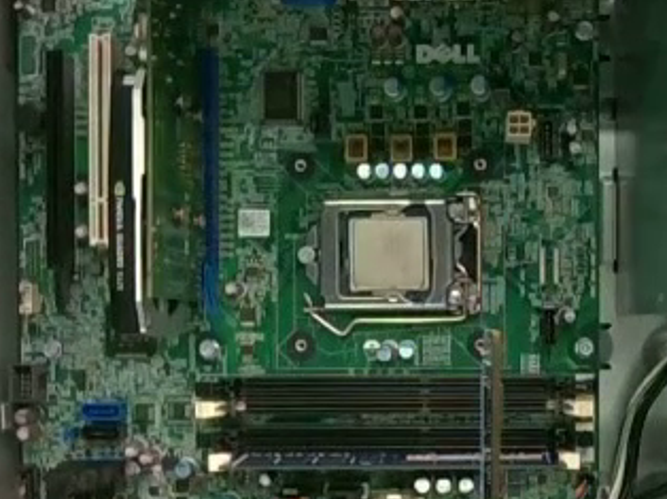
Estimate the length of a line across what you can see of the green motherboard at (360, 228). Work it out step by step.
Actual size ≈ 24.1 cm
Edges: (20, 220), (600, 234)
Apparent size = √((600 − 20)² + (234 − 220)²) = 580 px
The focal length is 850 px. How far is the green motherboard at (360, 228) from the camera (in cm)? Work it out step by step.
Depth = focal length × actual size ÷ apparent size = 850 × 24.1 ÷ 580 = 35.3 cm
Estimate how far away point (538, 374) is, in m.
0.349
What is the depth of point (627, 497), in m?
0.348
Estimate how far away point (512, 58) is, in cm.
34.9
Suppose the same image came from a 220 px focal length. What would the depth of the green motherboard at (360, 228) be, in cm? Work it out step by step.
Depth = focal length × actual size ÷ apparent size = 220 × 24.1 ÷ 580 = 9.1 cm
